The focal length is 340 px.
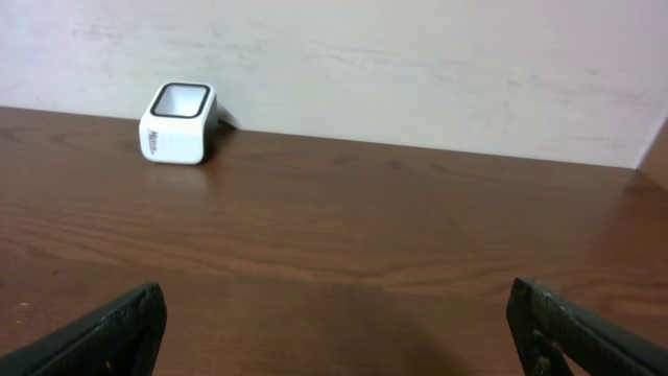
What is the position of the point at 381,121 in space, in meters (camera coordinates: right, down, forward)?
(0.087, -0.112, 0.584)

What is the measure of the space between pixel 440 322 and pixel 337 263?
109 mm

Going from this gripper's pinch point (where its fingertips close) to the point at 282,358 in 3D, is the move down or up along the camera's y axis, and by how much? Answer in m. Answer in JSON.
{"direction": "down", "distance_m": 0.094}

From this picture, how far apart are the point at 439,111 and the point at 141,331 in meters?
0.56

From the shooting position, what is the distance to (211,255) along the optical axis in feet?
1.10

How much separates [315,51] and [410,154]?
0.23 meters

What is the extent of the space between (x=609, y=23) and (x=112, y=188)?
2.371ft

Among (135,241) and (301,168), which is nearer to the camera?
(135,241)

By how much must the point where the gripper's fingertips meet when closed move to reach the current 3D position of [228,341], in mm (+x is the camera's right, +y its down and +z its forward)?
(-79, 84, 165)

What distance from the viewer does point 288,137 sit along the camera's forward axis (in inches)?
23.37

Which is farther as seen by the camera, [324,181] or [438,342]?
[324,181]

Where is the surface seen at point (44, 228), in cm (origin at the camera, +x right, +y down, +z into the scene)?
(-29.9, 4.3, 35.0)

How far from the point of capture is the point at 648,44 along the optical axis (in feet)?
1.64

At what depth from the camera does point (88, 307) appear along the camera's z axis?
0.28m

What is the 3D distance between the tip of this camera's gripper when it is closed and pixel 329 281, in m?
0.23

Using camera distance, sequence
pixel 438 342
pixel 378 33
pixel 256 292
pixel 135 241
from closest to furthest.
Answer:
1. pixel 438 342
2. pixel 256 292
3. pixel 135 241
4. pixel 378 33

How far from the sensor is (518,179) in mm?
533

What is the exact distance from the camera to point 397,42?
0.52 m

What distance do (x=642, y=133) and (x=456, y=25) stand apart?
37.3 cm

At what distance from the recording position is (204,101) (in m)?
0.49

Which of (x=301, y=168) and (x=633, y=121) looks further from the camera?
(x=633, y=121)

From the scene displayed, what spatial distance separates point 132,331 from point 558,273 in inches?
15.83

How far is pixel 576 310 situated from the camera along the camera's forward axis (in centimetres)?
7.2

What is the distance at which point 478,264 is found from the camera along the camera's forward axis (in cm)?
35.7

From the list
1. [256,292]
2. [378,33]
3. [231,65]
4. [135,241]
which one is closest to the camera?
[256,292]

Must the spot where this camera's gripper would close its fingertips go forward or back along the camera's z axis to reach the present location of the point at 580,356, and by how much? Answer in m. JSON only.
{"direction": "back", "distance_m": 0.029}

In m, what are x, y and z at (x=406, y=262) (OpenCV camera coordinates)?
(0.078, 0.079, 0.351)
